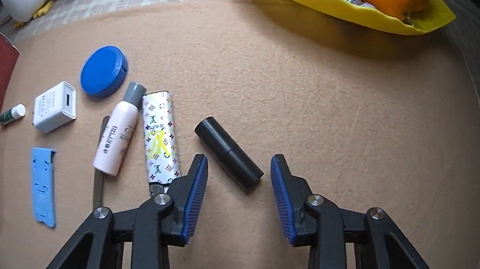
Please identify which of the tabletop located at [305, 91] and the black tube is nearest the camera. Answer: black tube
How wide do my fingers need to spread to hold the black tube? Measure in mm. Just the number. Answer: 17
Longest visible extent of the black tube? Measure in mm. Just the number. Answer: 56
